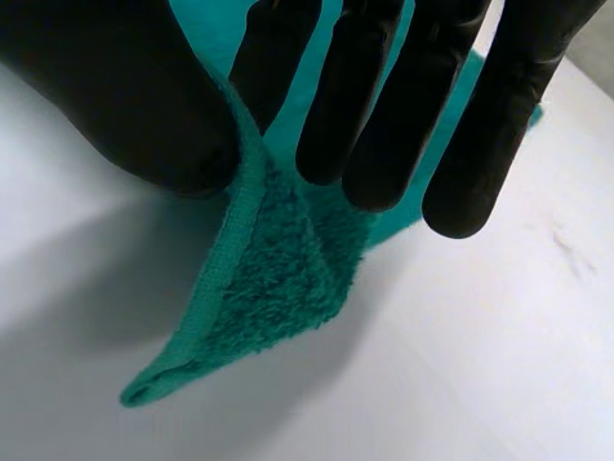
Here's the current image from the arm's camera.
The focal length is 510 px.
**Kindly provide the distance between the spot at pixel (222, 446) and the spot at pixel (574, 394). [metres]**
0.172m

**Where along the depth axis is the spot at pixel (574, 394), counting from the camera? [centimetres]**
23.2cm

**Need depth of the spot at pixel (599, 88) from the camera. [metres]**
0.592m

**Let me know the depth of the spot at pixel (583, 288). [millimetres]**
292mm

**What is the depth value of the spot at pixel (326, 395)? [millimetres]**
168mm

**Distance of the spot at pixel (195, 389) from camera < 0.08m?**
no

